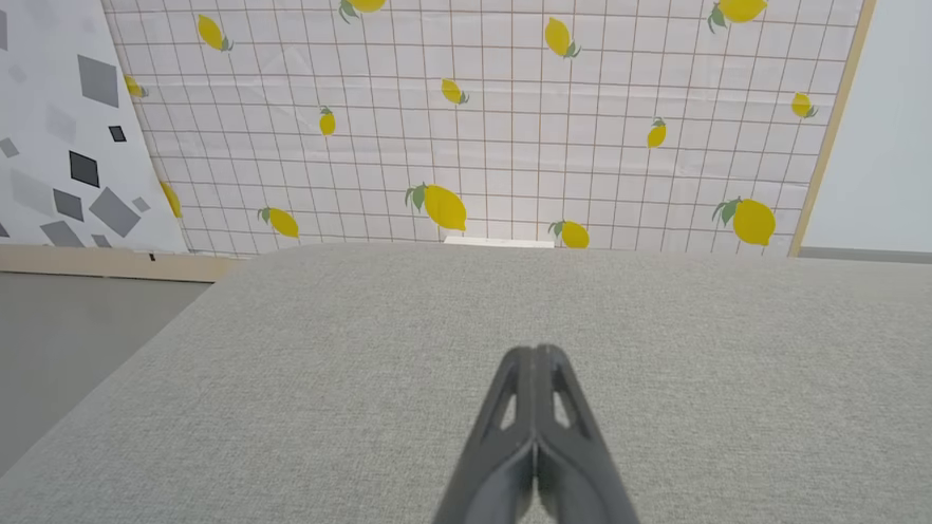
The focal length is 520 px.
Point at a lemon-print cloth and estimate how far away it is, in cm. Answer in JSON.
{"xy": [579, 110], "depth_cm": 87.3}
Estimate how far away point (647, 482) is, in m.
0.253
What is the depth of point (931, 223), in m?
1.052
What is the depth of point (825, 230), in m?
1.073
